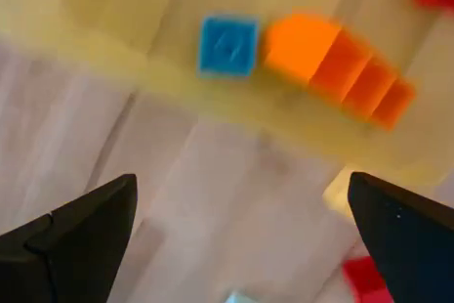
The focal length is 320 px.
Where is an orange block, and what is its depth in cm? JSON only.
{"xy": [396, 101], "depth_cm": 18.1}
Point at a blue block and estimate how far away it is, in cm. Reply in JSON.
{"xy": [227, 50], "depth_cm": 18.3}
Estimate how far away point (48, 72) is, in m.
0.215
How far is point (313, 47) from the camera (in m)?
0.164
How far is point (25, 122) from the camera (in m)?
0.224
